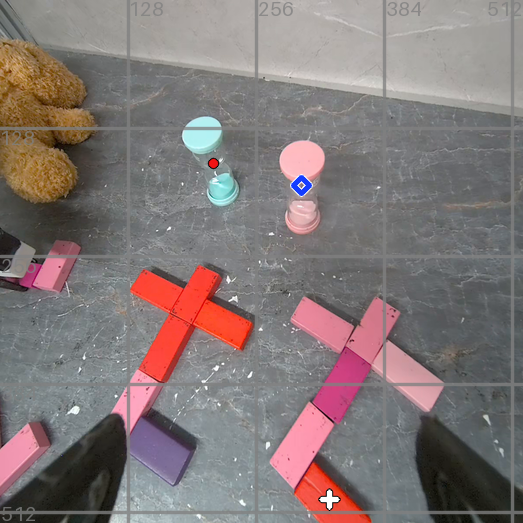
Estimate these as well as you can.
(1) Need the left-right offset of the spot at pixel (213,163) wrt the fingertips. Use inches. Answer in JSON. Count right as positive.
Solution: {"right_in": -2.9}
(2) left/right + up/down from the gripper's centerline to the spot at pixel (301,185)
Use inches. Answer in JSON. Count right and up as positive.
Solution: {"right_in": 1.0, "up_in": 0.8}
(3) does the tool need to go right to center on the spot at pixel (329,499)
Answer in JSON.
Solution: {"result": true}
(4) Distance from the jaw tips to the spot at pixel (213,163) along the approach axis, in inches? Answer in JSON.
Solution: {"result_in": 11.3}
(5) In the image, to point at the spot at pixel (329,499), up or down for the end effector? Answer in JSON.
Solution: {"result": "down"}
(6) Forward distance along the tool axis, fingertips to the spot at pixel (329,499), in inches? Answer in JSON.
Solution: {"result_in": 2.9}
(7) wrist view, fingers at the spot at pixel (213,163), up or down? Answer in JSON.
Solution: {"result": "up"}
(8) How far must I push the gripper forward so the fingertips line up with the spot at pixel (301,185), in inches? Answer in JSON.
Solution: {"result_in": 9.0}
